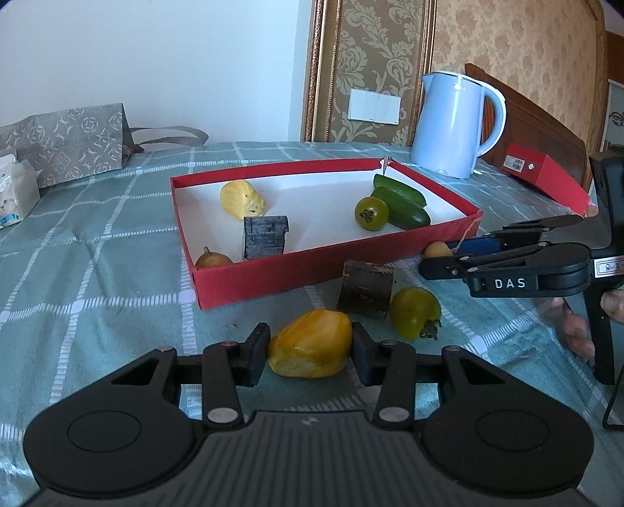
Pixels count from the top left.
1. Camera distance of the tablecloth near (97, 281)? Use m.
The depth is 0.19 m.
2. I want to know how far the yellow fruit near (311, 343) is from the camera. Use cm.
I'd estimate 13 cm.
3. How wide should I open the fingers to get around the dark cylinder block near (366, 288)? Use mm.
I'd say 32 mm.
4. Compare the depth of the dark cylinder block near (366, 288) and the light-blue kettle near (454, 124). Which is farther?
That would be the light-blue kettle.
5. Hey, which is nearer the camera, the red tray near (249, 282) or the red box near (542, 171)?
The closer one is the red tray.
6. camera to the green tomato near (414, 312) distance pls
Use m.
Roughly 0.17 m.
